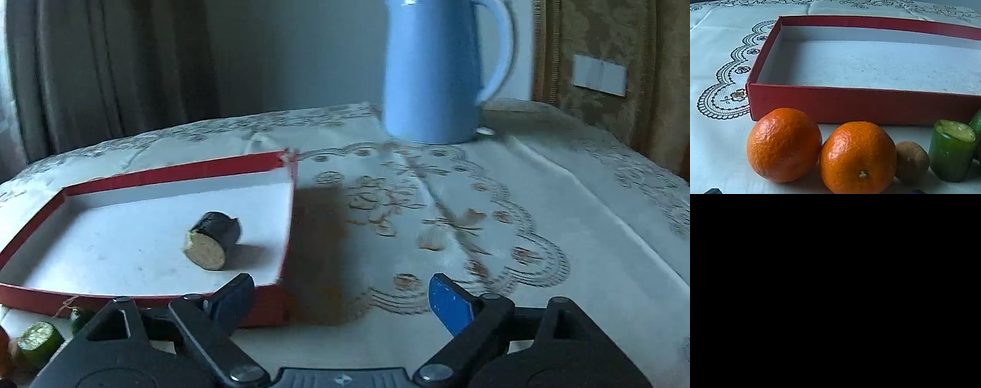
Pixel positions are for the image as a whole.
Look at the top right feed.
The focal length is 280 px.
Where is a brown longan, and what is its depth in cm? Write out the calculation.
Pixel: (912, 162)
Opposite edges: (912, 184), (912, 141)
Span in the image = 184 - 141 = 43 px
Real span ≈ 2.6 cm
Distance = focal length · real span / span in the image = 280 · 2.6 / 43 = 16.9 cm
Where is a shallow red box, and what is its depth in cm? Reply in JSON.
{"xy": [899, 107], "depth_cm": 19.9}
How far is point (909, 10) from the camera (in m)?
0.530
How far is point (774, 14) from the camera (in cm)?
46.7
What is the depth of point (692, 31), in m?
0.412
